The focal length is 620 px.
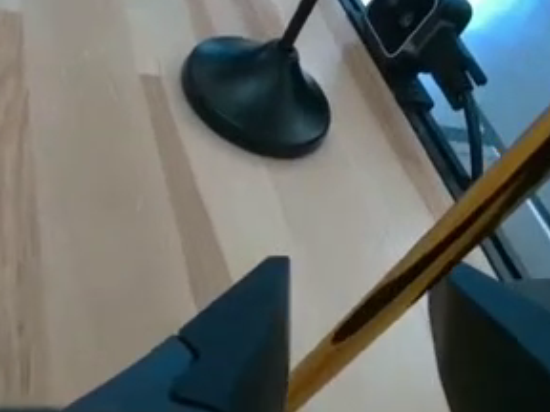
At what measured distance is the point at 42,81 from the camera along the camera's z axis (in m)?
0.23

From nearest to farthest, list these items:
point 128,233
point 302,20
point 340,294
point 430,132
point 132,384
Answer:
point 132,384, point 128,233, point 340,294, point 302,20, point 430,132

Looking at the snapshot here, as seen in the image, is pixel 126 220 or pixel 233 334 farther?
pixel 126 220

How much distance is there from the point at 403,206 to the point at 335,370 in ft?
0.56

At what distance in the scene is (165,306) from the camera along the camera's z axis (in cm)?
19.4

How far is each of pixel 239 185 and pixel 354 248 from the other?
0.05 meters

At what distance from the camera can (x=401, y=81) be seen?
0.34 meters

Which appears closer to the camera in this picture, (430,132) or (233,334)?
(233,334)

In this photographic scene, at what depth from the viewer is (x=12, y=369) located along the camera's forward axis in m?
0.16

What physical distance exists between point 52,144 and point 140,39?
0.08m

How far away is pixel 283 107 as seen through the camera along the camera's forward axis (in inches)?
10.50

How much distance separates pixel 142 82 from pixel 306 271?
4.13 inches

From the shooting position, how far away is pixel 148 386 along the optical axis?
0.06 m

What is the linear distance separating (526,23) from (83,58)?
3541 millimetres

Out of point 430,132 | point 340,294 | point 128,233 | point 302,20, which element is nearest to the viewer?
point 128,233

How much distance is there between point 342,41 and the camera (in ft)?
1.17

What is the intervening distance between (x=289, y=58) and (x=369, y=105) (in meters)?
0.07

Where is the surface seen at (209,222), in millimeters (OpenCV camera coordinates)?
(-23, 6, 224)

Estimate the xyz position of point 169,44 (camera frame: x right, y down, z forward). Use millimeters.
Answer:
(-48, -74, 283)

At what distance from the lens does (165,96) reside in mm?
259

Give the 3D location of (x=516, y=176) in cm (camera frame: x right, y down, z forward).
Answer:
(3.1, -0.4, 7.9)

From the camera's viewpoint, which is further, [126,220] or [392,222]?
[392,222]

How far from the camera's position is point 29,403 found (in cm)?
16.0
